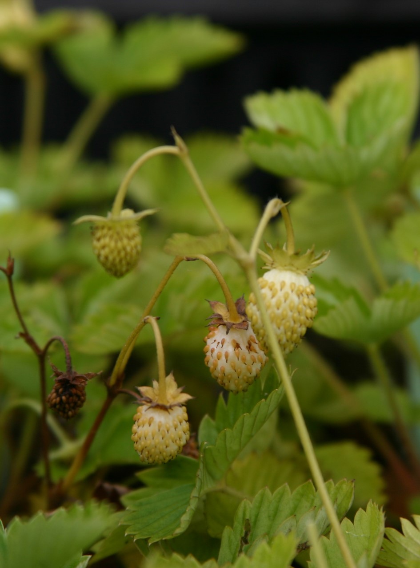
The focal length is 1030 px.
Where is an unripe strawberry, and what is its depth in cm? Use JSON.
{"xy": [286, 297], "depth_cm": 16.1}
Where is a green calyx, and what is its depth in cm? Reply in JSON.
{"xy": [115, 218], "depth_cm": 17.2}
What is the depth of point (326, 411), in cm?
24.0
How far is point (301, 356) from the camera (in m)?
0.244
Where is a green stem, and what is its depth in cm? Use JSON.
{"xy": [363, 417], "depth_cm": 23.7}
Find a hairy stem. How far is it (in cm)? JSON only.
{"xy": [140, 326], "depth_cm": 16.3}
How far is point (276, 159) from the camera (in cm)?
21.6
